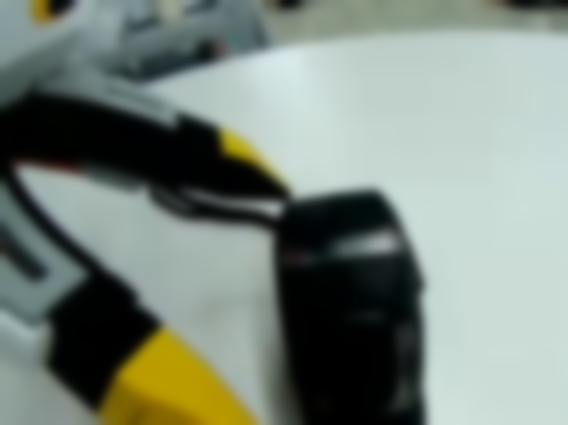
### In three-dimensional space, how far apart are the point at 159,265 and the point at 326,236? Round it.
roughly 16 cm

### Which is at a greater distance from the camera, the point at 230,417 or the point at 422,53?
the point at 422,53

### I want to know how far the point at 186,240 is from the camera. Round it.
roughly 28 cm

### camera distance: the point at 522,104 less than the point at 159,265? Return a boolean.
false

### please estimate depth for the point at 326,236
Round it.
roughly 13 cm

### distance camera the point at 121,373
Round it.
roughly 9 cm

